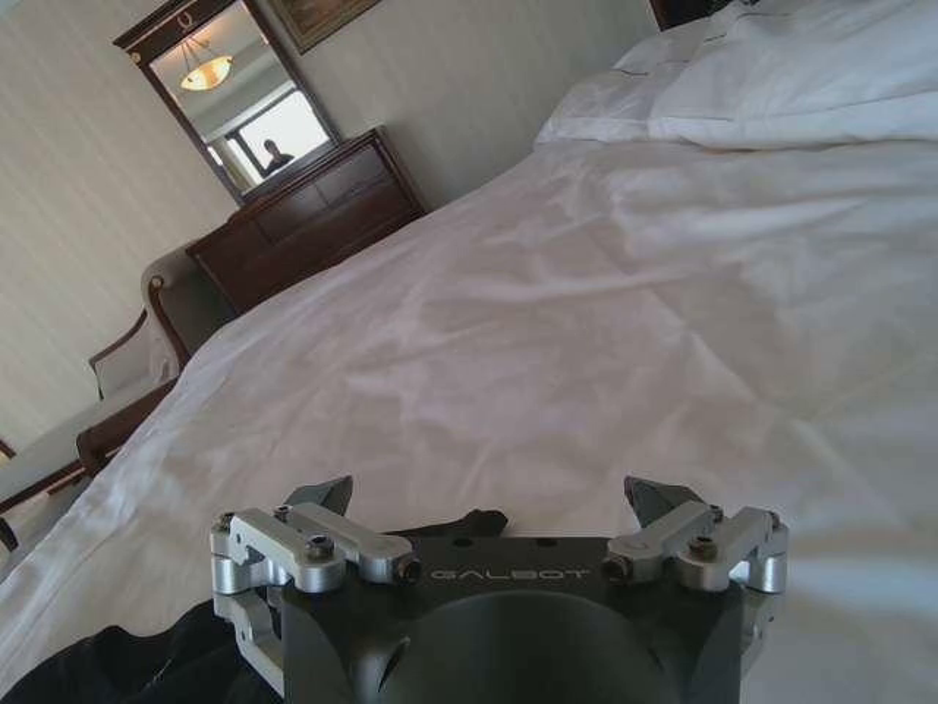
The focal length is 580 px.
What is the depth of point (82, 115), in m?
3.112
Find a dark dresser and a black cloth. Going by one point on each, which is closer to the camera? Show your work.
Dark dresser: at (349, 198), depth ≈ 289.5 cm
Black cloth: at (191, 663), depth ≈ 35.3 cm
Compare the depths: 35.3 < 289.5
Answer: black cloth
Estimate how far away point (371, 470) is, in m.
0.491
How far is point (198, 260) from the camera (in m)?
2.971
